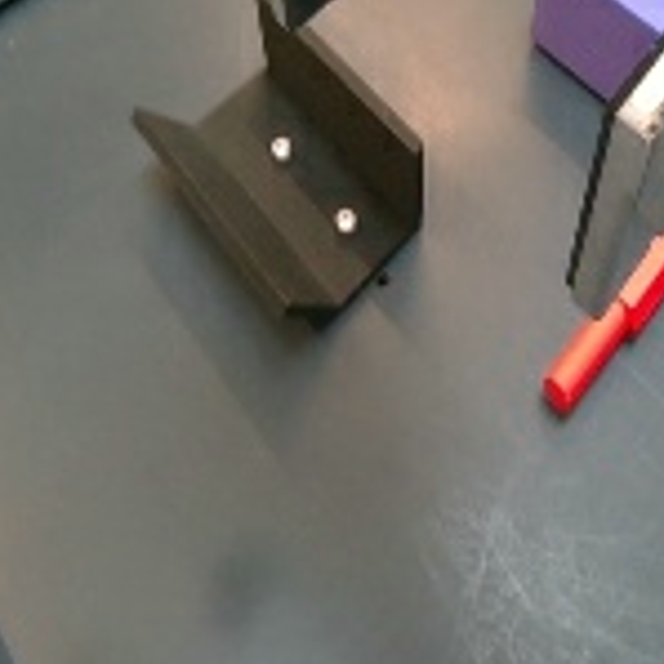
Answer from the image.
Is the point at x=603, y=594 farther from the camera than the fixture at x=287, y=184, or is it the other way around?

fixture at x=287, y=184

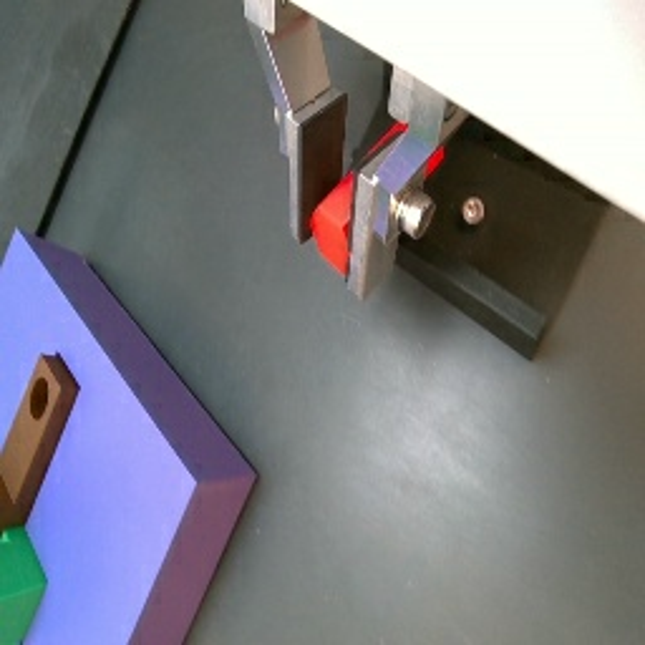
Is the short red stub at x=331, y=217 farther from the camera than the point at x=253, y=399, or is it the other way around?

point at x=253, y=399

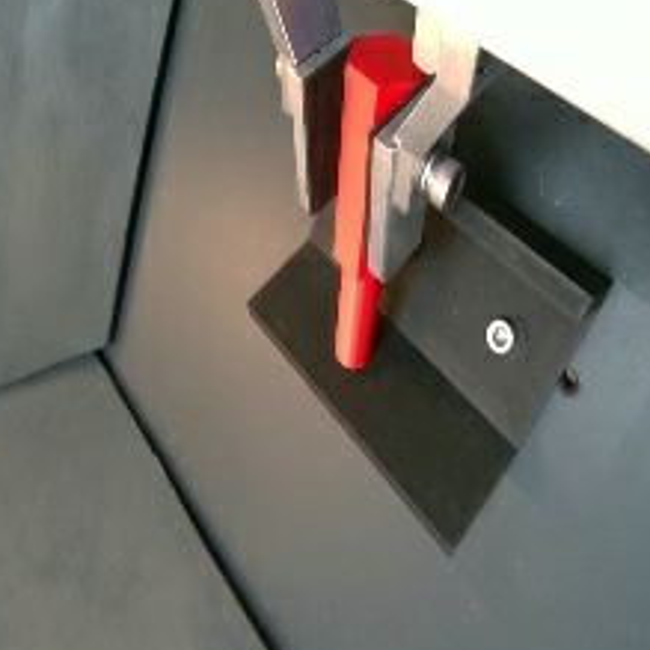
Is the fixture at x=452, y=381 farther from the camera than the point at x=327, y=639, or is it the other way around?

point at x=327, y=639

